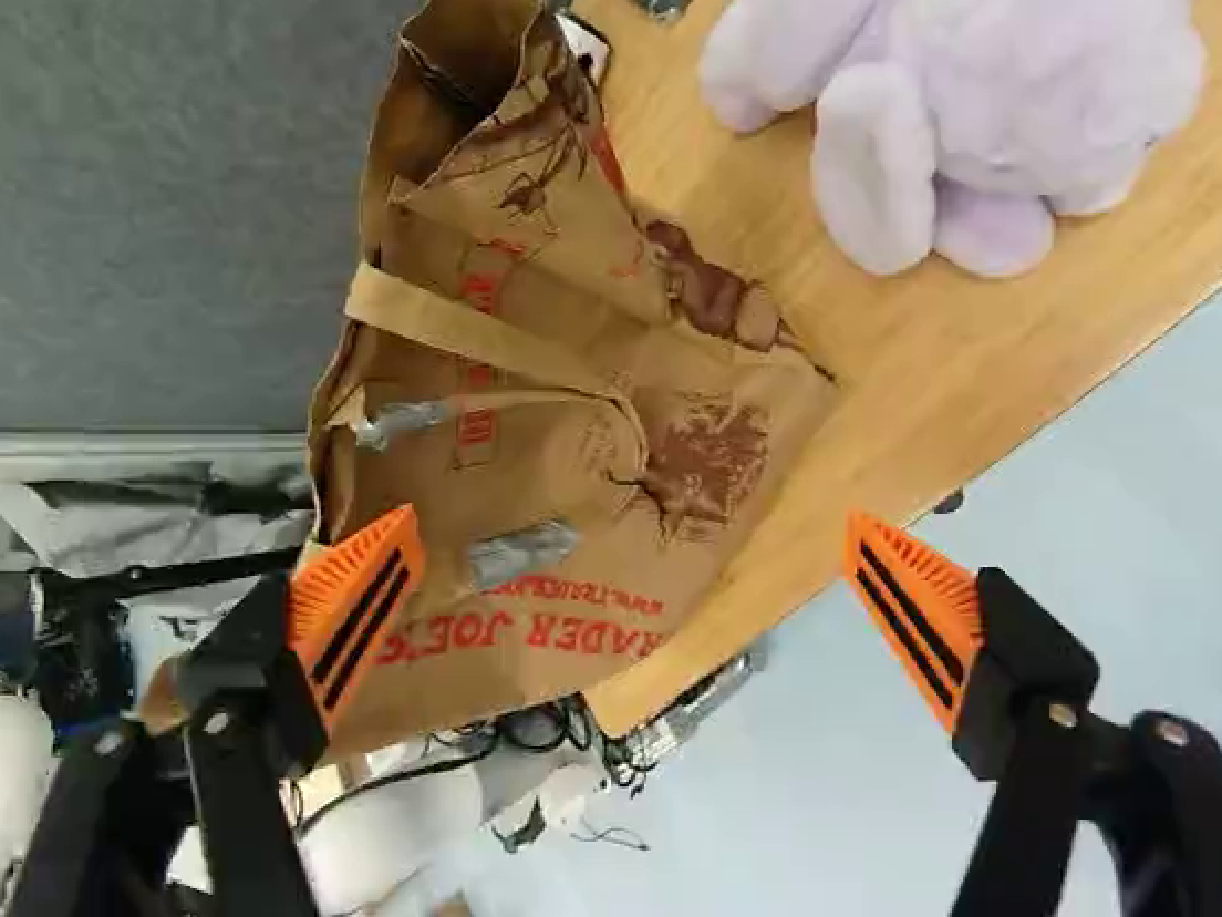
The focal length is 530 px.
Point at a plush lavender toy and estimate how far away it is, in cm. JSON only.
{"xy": [992, 43], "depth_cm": 20.0}
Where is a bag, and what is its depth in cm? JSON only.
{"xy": [550, 346], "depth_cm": 27.1}
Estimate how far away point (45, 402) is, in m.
0.58
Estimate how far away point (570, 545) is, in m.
0.33
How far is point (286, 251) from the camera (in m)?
0.62
